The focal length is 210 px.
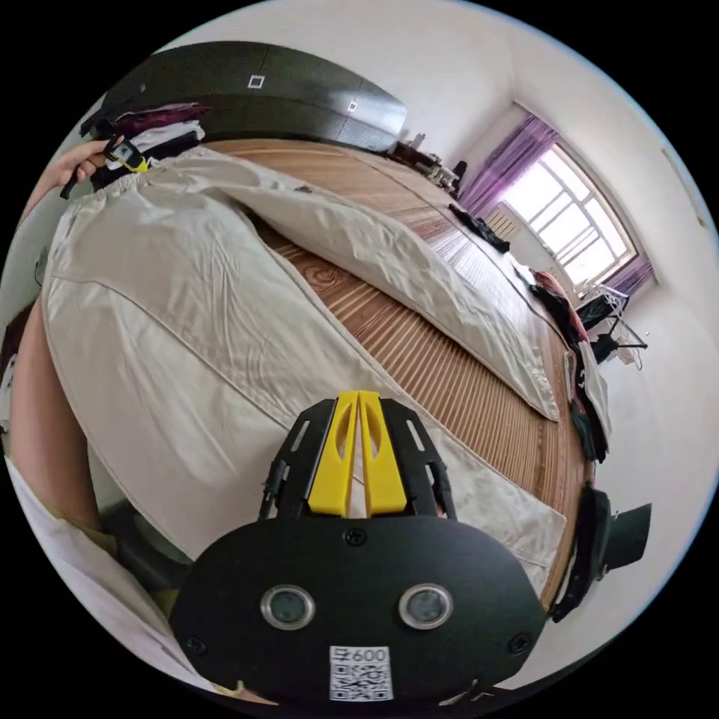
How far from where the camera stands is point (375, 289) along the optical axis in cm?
31.2

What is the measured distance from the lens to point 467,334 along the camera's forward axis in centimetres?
34.9

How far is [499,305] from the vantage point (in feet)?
1.975

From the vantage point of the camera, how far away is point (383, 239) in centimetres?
33.2

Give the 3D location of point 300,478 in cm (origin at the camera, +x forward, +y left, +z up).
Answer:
(6.6, 2.0, -3.8)

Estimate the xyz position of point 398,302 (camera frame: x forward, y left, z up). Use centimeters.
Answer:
(32.2, -6.5, 10.4)

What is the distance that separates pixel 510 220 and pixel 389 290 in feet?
16.726

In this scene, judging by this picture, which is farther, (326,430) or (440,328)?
(440,328)

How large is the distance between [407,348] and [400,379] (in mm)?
55

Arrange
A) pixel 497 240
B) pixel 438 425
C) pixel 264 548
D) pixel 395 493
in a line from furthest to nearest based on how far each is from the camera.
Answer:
1. pixel 497 240
2. pixel 438 425
3. pixel 395 493
4. pixel 264 548

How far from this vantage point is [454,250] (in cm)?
63.1

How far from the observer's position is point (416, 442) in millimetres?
81

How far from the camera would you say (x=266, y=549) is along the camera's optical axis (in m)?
0.039

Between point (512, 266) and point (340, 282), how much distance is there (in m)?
1.586

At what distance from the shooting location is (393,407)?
10.1 centimetres

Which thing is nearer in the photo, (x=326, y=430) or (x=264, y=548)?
(x=264, y=548)

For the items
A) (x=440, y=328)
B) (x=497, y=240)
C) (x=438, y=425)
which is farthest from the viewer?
(x=497, y=240)

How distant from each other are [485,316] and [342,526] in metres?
0.475

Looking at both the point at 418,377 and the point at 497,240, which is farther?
the point at 497,240

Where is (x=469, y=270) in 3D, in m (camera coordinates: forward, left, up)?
(0.602, -0.371, 0.325)

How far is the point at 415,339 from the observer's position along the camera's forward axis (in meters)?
0.300

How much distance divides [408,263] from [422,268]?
3.1cm
